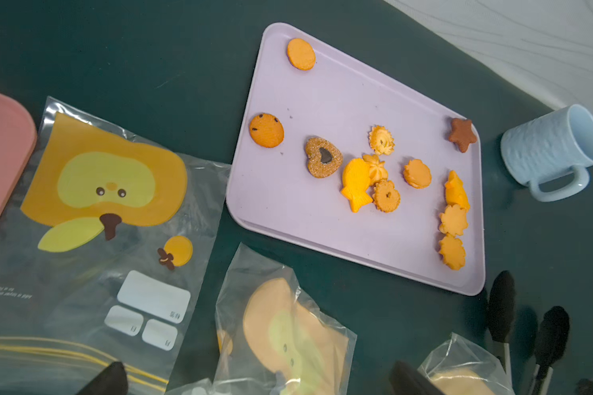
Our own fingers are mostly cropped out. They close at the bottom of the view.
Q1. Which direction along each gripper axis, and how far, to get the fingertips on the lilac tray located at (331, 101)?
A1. Right by 10.0 cm; up by 6.9 cm; forward by 33.3 cm.

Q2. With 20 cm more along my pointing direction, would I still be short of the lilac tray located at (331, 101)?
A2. Yes.

